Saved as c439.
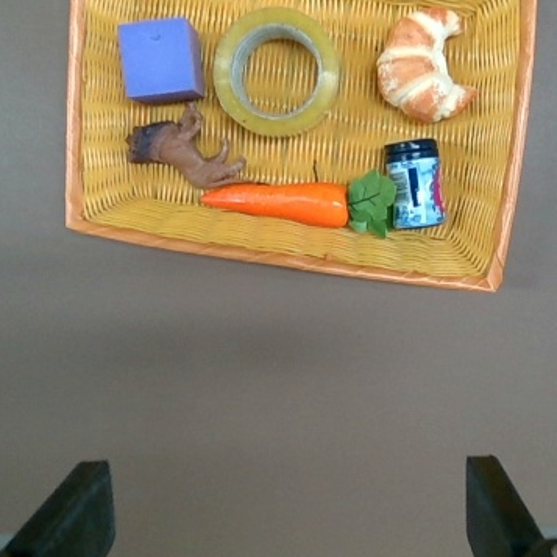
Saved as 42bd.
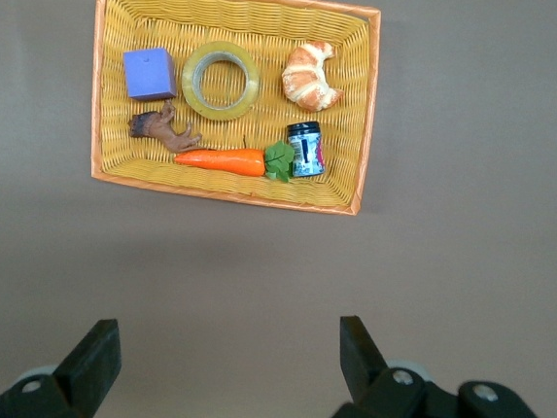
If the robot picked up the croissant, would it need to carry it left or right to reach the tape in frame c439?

left

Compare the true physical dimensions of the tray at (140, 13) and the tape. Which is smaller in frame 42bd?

the tape

